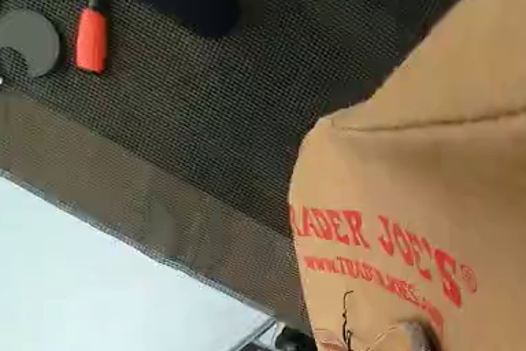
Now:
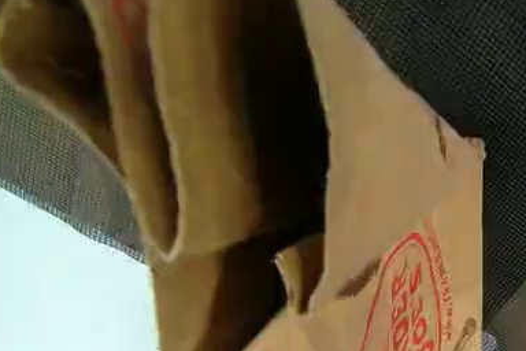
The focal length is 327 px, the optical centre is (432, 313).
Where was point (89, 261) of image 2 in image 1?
[119, 299]
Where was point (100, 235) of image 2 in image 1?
[164, 258]
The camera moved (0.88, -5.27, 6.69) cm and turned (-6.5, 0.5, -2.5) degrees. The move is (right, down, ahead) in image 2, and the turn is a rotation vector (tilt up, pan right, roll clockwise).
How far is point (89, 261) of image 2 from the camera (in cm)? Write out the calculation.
In image 1: (119, 299)
Lens distortion: too large to triangulate
Depth ≈ 102.8 cm
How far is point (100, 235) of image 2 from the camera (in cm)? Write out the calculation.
In image 1: (164, 258)
Lens distortion: too large to triangulate
Depth ≈ 36.0 cm
